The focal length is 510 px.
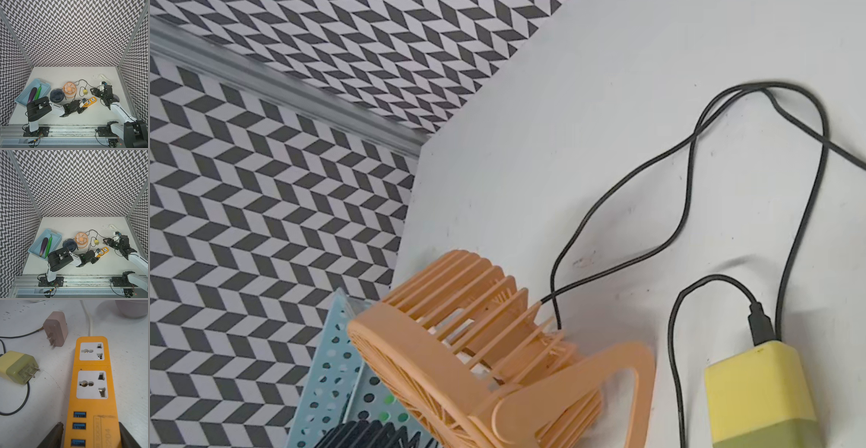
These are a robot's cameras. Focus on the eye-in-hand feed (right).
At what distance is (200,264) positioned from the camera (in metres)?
0.77

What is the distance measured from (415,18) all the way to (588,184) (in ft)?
1.15

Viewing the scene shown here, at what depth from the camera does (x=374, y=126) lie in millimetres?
842

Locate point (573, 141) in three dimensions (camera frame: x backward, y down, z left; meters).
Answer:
(-0.427, -0.062, -0.056)

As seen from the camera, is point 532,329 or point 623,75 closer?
point 532,329

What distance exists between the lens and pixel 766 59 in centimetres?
26.4

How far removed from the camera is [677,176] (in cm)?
30.1

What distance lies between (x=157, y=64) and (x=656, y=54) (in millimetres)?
658

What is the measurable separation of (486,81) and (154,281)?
433 mm

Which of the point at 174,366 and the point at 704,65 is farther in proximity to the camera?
the point at 174,366

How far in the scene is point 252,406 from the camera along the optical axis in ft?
2.46

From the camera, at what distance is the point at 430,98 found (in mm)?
764

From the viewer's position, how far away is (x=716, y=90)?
29.1 centimetres

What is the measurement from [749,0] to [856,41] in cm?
9.2

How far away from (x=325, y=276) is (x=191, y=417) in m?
0.20

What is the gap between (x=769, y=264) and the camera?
0.22 m

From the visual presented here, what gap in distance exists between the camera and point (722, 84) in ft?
0.95

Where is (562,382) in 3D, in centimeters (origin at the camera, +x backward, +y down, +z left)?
(-24.7, 7.1, -2.6)

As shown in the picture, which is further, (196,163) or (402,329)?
(196,163)

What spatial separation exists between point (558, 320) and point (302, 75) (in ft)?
1.91

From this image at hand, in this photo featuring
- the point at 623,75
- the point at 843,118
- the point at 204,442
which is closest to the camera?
the point at 843,118

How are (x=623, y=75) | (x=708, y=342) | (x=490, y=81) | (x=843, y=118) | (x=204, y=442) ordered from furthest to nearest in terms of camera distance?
(x=204, y=442)
(x=490, y=81)
(x=623, y=75)
(x=708, y=342)
(x=843, y=118)

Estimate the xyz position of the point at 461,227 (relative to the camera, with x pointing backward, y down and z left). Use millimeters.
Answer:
(-600, 6, 42)
